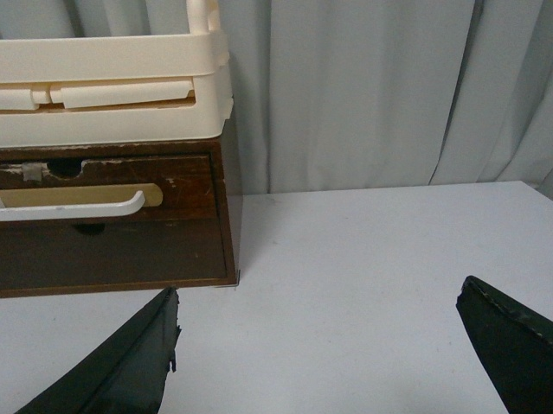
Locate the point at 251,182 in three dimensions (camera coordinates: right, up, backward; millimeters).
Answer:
(-50, 48, -692)

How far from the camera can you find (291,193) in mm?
713

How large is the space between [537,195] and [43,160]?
835mm

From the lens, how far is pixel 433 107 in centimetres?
61.1

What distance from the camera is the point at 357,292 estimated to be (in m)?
0.47

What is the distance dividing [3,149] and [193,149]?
19.5 centimetres

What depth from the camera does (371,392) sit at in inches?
13.59

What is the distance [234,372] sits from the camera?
37.0cm

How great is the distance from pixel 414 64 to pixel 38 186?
0.57 m

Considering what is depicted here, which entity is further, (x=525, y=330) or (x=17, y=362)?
(x=17, y=362)

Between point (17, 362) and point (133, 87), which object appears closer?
point (133, 87)

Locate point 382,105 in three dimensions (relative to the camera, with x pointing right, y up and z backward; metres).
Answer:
(0.188, 0.179, -0.608)

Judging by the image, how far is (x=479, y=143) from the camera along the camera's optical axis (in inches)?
25.93

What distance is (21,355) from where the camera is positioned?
394mm

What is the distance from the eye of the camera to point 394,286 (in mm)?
478

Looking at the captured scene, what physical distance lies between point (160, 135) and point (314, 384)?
308 millimetres

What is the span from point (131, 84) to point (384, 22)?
40.1 cm

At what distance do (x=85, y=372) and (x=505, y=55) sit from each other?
70.2 centimetres

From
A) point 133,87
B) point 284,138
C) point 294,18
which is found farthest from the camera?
point 284,138

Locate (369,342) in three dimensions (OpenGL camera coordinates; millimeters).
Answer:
(108, -158, -397)

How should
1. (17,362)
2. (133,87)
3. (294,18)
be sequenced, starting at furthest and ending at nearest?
(294,18)
(17,362)
(133,87)

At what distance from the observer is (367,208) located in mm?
655
